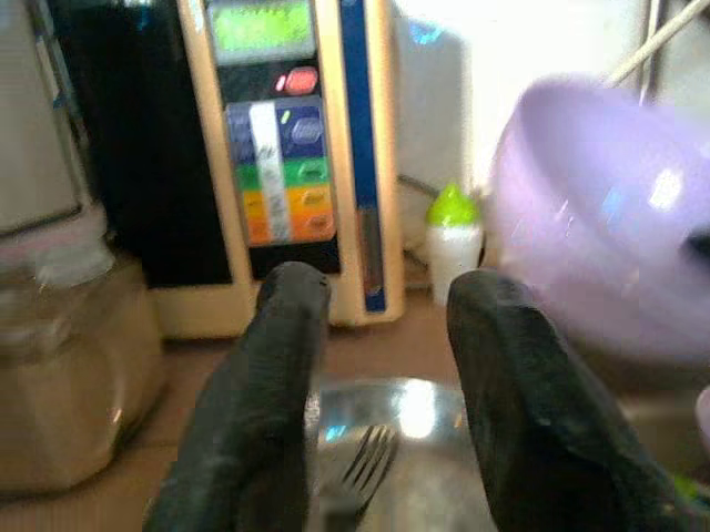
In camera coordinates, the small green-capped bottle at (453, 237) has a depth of sixteen inches.
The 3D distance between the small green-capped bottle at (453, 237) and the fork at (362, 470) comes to nine inches.
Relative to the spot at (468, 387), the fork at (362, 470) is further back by six inches.
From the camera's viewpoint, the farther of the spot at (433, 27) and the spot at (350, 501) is the spot at (433, 27).
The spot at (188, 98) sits twelve inches from the camera.
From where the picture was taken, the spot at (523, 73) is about eighteen inches away.
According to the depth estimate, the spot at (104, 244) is ten inches from the camera.
